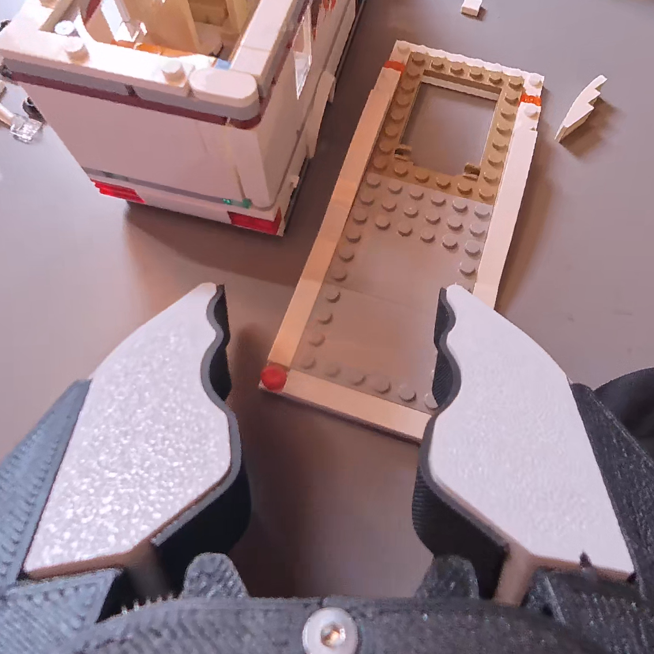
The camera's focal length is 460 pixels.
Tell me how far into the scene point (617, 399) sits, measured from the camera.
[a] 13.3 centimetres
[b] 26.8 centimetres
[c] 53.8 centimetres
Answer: a
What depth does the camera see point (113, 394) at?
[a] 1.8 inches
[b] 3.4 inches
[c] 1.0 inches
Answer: b
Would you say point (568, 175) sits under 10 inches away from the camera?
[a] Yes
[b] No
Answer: a
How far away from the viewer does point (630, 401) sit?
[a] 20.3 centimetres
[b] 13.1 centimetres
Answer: b
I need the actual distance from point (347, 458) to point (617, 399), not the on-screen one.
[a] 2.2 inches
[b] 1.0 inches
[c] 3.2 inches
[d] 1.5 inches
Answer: c
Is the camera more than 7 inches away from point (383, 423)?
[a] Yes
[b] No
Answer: b
